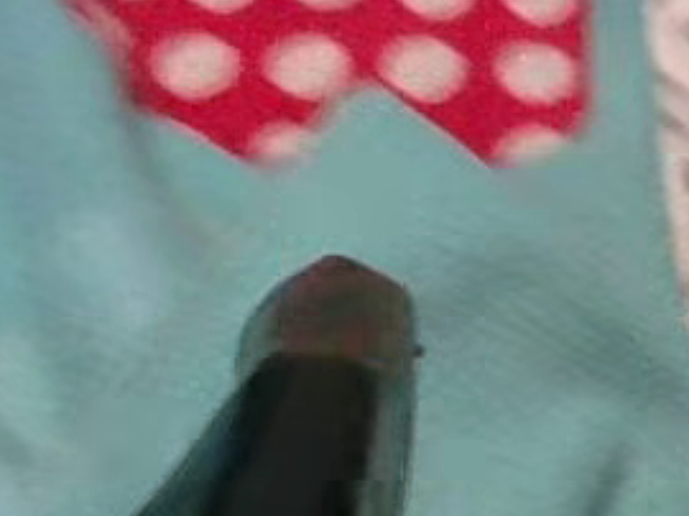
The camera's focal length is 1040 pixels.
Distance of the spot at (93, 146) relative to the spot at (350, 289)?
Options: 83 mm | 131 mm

131 mm

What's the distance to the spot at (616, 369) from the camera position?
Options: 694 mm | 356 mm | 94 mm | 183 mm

183 mm

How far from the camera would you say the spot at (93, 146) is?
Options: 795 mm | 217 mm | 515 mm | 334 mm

217 mm

